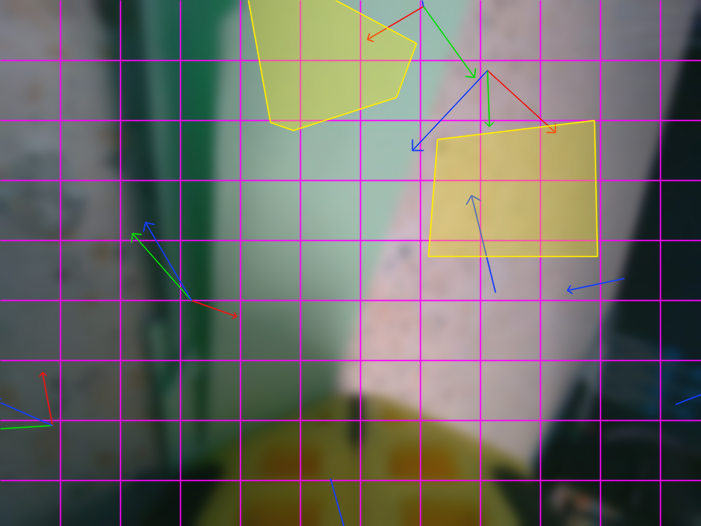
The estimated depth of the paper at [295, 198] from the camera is 6.6 centimeters.
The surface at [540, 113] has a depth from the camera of 15.1 centimeters.
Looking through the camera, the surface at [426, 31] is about 7.9 centimeters away.
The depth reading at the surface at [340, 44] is 6.3 centimeters.
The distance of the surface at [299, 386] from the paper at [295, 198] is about 3.7 centimeters.
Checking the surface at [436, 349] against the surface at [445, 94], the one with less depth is the surface at [445, 94].
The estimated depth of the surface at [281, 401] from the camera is 7.8 centimeters.
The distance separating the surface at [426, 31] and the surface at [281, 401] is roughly 7.3 centimeters.
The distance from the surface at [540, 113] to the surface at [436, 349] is 9.2 centimeters.
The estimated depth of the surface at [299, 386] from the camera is 8.1 centimeters.
